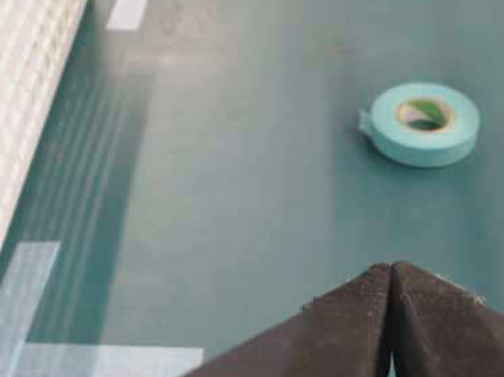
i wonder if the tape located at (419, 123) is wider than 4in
no
